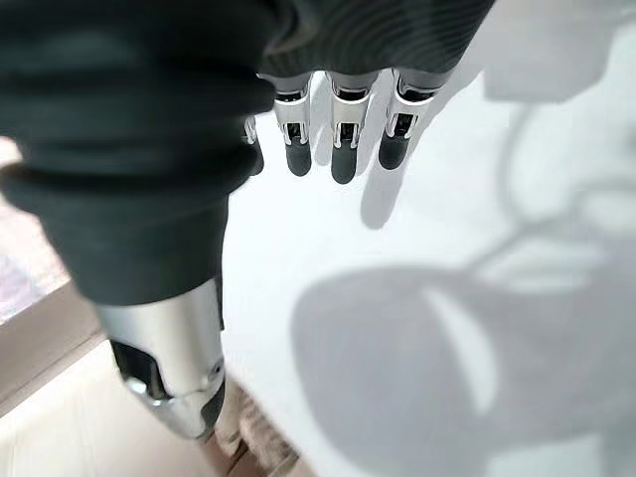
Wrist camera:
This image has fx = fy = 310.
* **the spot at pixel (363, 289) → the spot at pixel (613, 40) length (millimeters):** 196
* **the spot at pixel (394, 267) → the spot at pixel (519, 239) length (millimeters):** 80
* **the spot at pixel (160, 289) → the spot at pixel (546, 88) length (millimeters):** 192
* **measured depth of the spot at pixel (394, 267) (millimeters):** 234
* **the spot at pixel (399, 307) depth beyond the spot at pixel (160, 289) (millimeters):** 183
